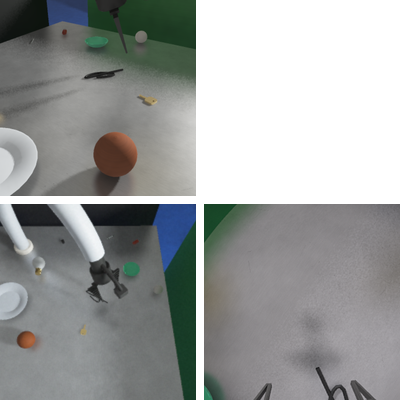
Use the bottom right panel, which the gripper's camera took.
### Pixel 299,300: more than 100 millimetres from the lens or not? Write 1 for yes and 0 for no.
1

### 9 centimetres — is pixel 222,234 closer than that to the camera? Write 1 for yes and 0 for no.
0

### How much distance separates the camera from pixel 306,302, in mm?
Roughly 186 millimetres from the viewpoint.

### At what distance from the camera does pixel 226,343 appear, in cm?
I'd say 18.6 centimetres.

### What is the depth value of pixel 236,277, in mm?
I'd estimate 198 millimetres.

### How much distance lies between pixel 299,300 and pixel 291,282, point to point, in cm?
About 2.6 centimetres.

